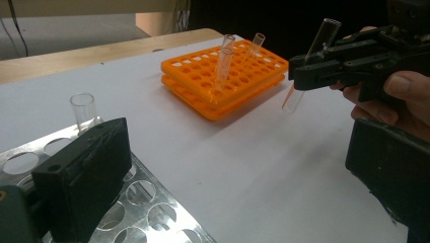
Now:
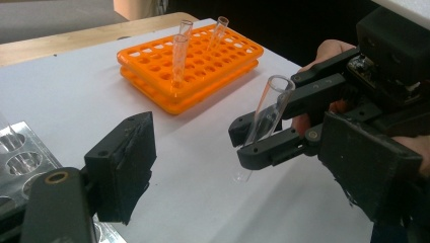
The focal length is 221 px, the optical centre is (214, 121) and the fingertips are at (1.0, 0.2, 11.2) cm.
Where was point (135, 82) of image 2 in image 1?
[175, 90]
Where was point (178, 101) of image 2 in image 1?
[217, 108]
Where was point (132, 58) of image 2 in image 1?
[175, 67]
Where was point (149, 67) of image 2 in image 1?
[190, 76]
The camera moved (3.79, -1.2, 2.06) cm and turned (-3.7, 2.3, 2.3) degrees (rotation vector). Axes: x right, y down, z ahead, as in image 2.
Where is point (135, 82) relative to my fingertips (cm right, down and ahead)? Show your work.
Same point in image 1: (175, 90)
Lens distortion: small
Without the rotation = (175, 90) rotated by (3.7, -2.3, -2.3) degrees = (164, 77)
Parallax in x = 164 - 135 = 29 px
Pixels from centre = 164 - 214 = -50 px
Depth = (focal length * move right - pixels from centre * move ahead) / parallax = (221 * 3.79 - (-50) * 2.06) / 29 = (837.59 - (-103)) / 29 = 940.59 / 29 = 32.4 cm
Right of the camera = (x - centre x) * depth / focal length = (135 - 214) * 32.4 / 221 = -11.6 cm
Down from the camera = (y - centre y) * depth / focal length = (82 - 121) * 32.4 / 221 = -5.7 cm
Offset = (right, down, depth) - fingertips = (-11.6, -5.7, 32.4) - (1.0, 0.2, 11.2) = (-12.6, -5.9, 21.2) cm
Between the fingers? no
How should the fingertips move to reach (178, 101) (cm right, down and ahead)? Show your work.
Same point in image 1: (217, 108)
Lens distortion: small
Without the rotation = (217, 108) rotated by (3.7, -2.3, -2.3) degrees = (207, 94)
Parallax in x = 207 - 178 = 29 px
Pixels from centre = 207 - 214 = -7 px
Depth = (focal length * move right - pixels from centre * move ahead) / parallax = (221 * 3.79 - (-7) * 2.06) / 29 = (837.59 - (-14.42)) / 29 = 852.01 / 29 = 29.4 cm
Right of the camera = (x - centre x) * depth / focal length = (178 - 214) * 29.4 / 221 = -4.8 cm
Down from the camera = (y - centre y) * depth / focal length = (101 - 121) * 29.4 / 221 = -2.7 cm
Offset = (right, down, depth) - fingertips = (-4.8, -2.7, 29.4) - (1.0, 0.2, 11.2) = (-5.8, -2.9, 18.2) cm
Between the fingers? no
